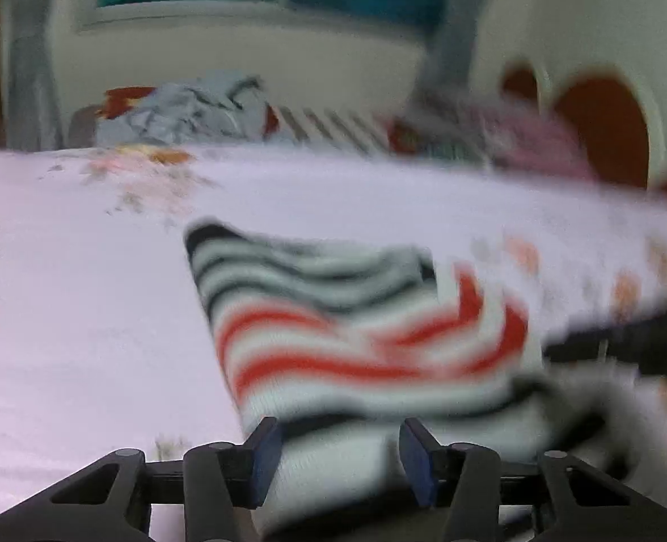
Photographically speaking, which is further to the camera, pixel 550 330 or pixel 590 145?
pixel 590 145

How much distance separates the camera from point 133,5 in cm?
136.0

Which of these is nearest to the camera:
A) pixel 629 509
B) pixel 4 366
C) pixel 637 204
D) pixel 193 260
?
pixel 629 509

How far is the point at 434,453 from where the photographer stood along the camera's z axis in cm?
10.4

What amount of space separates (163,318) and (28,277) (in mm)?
132

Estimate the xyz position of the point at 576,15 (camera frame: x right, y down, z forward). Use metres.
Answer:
(1.113, -1.255, 1.487)

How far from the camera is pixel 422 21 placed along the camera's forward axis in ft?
5.869

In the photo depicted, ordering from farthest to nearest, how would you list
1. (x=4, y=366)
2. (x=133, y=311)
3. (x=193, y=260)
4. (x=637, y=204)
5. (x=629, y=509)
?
(x=637, y=204), (x=193, y=260), (x=133, y=311), (x=4, y=366), (x=629, y=509)

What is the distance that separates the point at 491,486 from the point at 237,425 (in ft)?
0.568

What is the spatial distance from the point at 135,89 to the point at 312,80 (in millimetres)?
766

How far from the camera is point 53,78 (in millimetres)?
1368

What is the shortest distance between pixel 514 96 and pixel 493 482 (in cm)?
220.6

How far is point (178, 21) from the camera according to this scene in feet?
4.792

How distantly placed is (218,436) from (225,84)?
4.533 ft

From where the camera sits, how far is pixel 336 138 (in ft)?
5.098

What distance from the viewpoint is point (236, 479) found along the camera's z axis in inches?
3.74

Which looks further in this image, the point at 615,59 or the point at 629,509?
the point at 615,59

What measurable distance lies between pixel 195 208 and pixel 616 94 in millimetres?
1653

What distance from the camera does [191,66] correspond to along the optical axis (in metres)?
1.572

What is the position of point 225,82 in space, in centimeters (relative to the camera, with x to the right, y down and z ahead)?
(-37.6, -67.1, 135.3)

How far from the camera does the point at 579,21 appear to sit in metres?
1.478

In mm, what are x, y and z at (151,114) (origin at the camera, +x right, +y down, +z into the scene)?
(-520, -463, 1089)

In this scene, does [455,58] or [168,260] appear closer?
[168,260]
